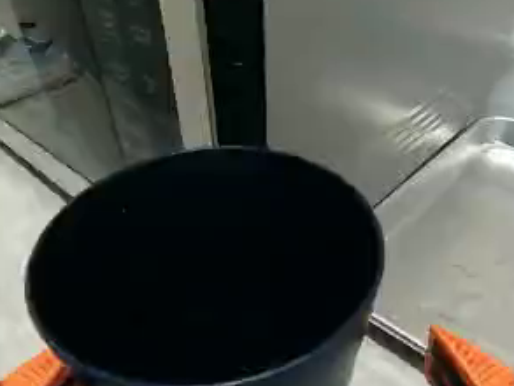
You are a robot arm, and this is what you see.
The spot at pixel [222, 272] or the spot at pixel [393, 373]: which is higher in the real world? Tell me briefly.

It's the spot at pixel [222, 272].

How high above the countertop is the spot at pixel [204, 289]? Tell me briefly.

It's 11 centimetres up.

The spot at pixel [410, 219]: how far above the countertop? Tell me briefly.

Its height is 0 centimetres.

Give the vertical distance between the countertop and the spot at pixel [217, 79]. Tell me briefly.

It's 18 centimetres up.

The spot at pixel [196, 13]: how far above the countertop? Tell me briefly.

It's 20 centimetres up.

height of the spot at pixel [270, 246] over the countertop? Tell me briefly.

Its height is 13 centimetres.

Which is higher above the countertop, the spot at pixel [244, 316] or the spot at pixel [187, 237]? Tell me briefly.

It's the spot at pixel [187, 237].

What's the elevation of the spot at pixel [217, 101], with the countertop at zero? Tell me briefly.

Its height is 17 centimetres.

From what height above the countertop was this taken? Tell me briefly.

It's 24 centimetres up.

